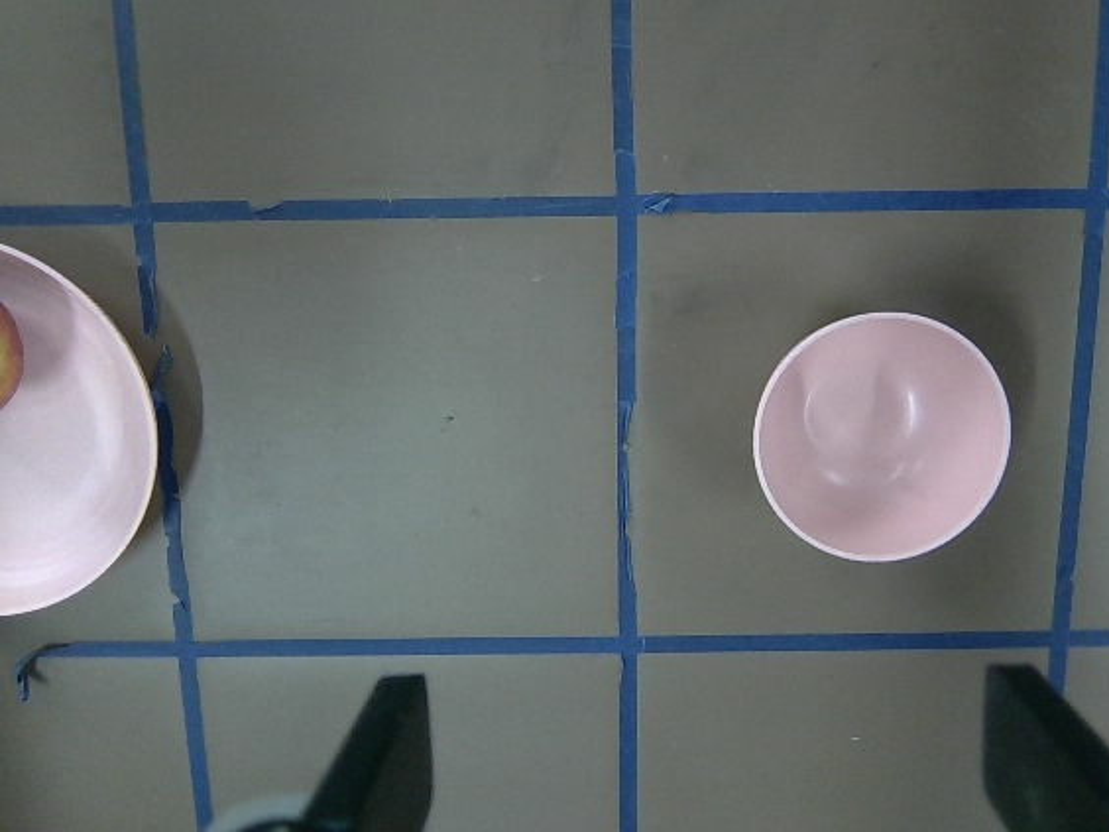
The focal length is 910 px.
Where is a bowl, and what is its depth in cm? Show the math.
Position in the image: (75, 423)
Edges: (78, 290), (78, 591)
Apparent span = 591 − 290 = 301 px
Real span ≈ 15.5 cm
Distance from the camera = focal length × real span ÷ apparent span = 910 × 15.5 ÷ 301 = 46.9 cm
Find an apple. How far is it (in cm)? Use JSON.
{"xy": [10, 341], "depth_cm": 43.9}
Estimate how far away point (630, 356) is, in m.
0.470
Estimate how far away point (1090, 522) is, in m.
0.486
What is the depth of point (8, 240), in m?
0.458
